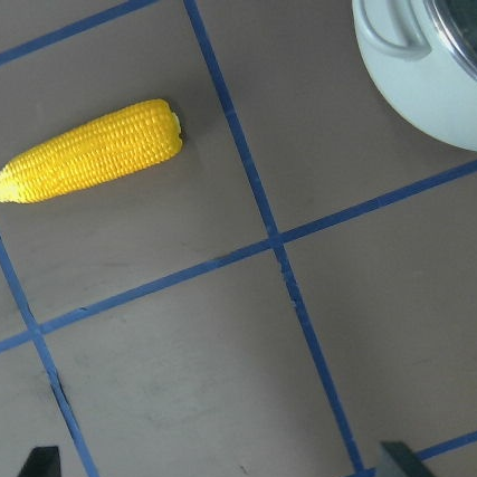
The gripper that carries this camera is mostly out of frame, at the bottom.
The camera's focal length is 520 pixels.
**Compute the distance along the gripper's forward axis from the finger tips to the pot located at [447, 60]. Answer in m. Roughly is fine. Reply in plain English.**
The approach-axis offset between the TCP and the pot located at [447, 60] is 0.18 m.

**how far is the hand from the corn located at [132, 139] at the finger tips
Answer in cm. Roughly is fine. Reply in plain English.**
The corn located at [132, 139] is located 31 cm from the end effector's fingertips.

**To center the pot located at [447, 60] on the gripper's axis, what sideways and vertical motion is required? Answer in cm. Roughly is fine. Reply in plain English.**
To line the gripper up with the pot located at [447, 60] in its own frame, it should move 16 cm to the right and 17 cm up.

